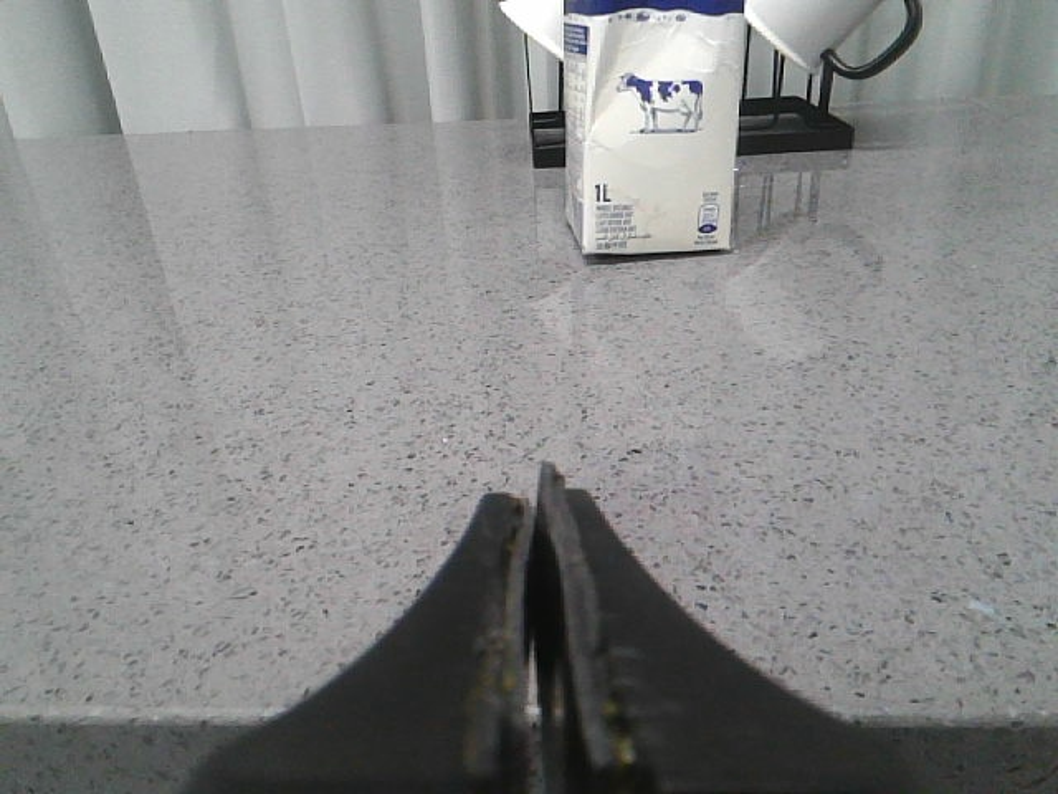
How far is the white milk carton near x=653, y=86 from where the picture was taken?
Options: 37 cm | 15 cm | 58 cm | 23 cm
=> 37 cm
